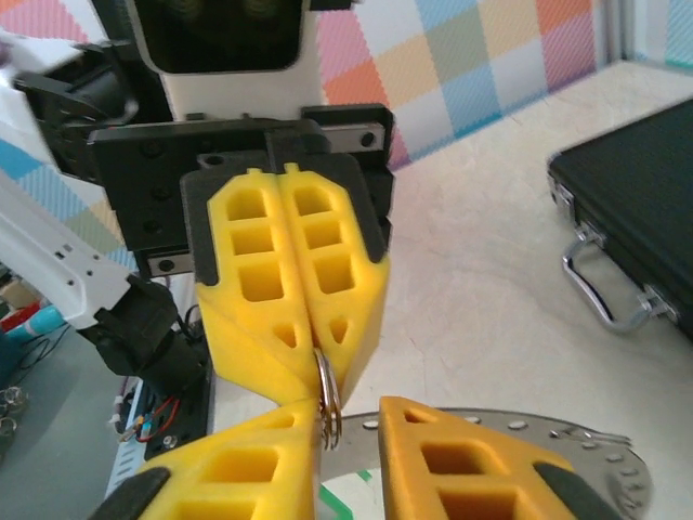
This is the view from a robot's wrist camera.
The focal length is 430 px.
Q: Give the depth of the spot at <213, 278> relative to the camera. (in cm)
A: The spot at <213, 278> sits about 10.2 centimeters away.
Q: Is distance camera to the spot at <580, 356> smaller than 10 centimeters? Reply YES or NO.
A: NO.
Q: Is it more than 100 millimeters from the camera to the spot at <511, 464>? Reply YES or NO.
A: NO.
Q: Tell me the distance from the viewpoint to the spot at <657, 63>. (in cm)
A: Approximately 63.5 centimeters.
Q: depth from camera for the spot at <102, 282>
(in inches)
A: About 16.3 inches.
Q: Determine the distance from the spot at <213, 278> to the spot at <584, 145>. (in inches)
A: roughly 17.7 inches
